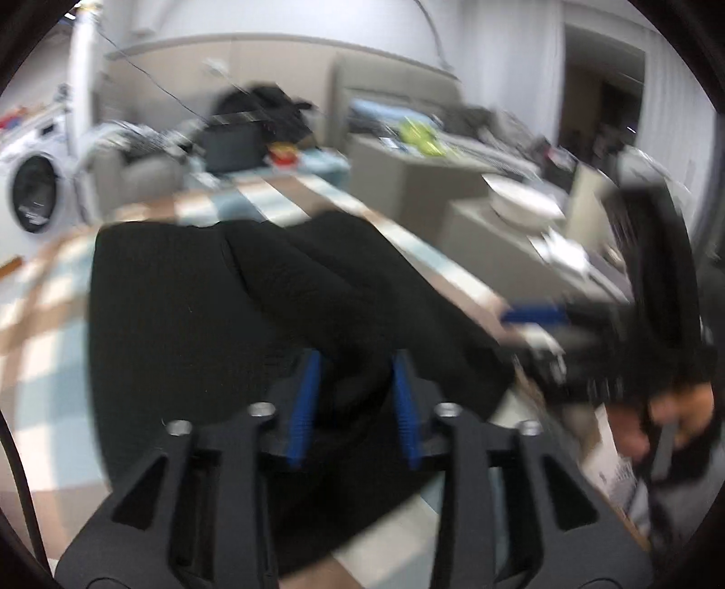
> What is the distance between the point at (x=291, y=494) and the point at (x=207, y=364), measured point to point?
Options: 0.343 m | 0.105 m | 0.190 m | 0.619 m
0.105 m
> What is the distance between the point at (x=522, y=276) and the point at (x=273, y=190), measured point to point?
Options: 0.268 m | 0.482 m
0.482 m
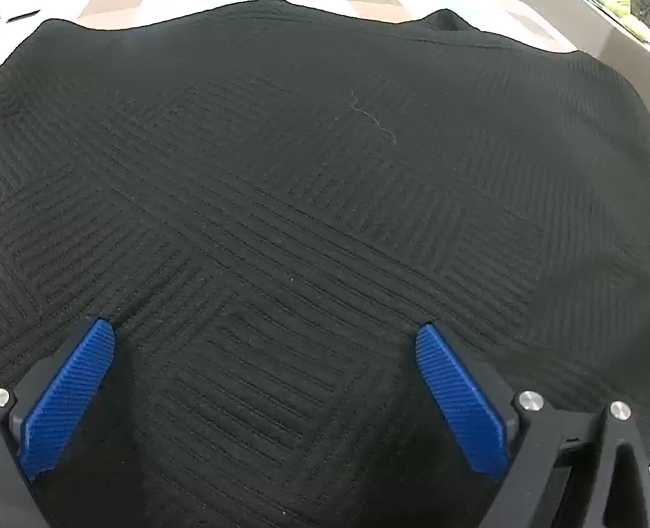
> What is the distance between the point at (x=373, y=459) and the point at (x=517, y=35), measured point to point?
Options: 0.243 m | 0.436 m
0.436 m
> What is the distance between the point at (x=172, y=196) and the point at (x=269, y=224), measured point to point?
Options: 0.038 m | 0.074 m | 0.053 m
0.038 m
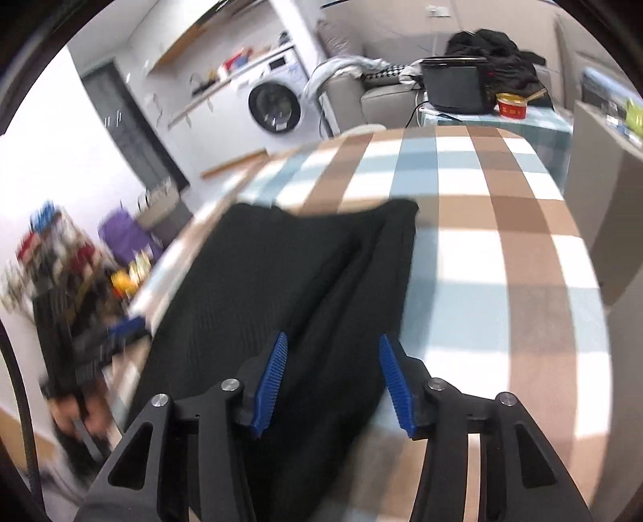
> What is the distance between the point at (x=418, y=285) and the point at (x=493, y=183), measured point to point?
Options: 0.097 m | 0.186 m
0.186 m
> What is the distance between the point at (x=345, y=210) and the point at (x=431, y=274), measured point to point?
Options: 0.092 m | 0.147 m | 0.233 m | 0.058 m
0.147 m
